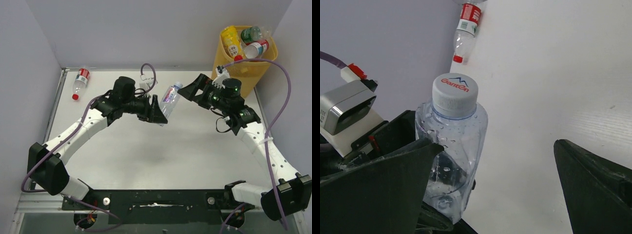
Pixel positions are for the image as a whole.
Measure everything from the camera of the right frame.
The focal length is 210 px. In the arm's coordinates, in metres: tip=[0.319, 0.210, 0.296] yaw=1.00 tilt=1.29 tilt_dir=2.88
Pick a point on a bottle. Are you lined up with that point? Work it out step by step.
Bottle: at (451, 141)
Going straight down, the gripper lands at: (624, 162)
Error right in the image ~ -0.016 m
Error up in the image ~ -0.001 m
Image right, in the arm's axes = (cos(yaw), sin(yaw)) = (cos(1.00), sin(1.00)) = (0.540, 0.841)
Image up, in the arm's axes = (-sin(yaw), cos(yaw)) = (-0.841, 0.540)
Move = error right * image right + error up * image up = -0.016 * (0.540, 0.841) + (-0.001) * (-0.841, 0.540) = (-0.008, -0.014) m
Goal = tip + move = (0.319, 0.210) + (-0.008, -0.014) = (0.311, 0.196) m
Distance to move = sqrt((-0.008)**2 + (-0.014)**2) = 0.016 m
Lined up (within 0.02 m)? 0.016 < 0.02, so yes
